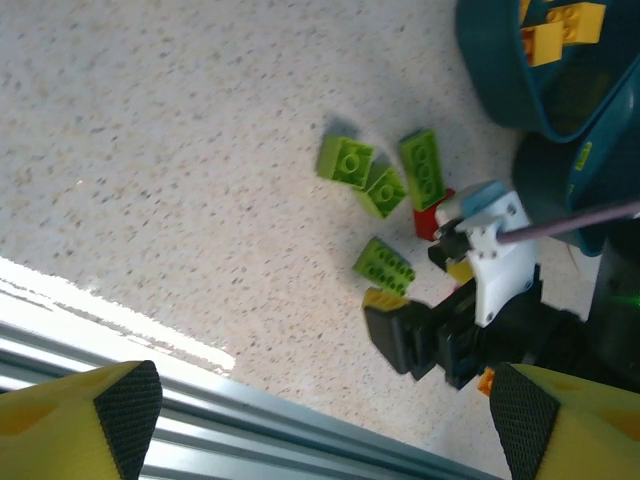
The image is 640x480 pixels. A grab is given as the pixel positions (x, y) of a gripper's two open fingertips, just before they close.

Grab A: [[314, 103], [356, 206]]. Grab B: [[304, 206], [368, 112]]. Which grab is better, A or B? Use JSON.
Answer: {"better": "B", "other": "blocked"}

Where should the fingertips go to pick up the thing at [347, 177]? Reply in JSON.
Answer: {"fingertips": [[305, 191], [368, 127]]}

